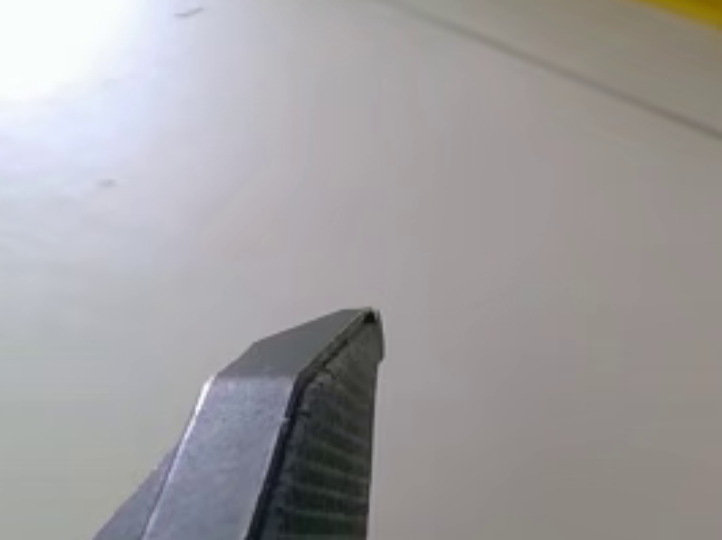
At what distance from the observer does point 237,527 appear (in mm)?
67

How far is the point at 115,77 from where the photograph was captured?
35.7cm

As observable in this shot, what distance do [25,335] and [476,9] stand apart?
213 mm

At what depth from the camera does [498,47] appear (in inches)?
14.69

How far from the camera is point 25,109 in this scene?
33.9 cm

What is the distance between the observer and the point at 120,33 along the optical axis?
1.250 ft

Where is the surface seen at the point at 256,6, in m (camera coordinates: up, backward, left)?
(0.095, -0.399, 0.036)

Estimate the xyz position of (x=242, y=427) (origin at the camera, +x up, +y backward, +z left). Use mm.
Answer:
(-11, -75, 8)

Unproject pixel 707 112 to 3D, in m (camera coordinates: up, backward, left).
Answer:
(0.051, -0.336, -0.112)

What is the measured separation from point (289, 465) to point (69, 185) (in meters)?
0.247

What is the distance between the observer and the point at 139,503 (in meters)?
0.072

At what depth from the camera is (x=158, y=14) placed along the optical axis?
39.3 cm

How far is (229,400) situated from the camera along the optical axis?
78mm

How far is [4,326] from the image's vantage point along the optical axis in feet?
0.850

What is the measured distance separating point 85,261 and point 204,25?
0.137 meters
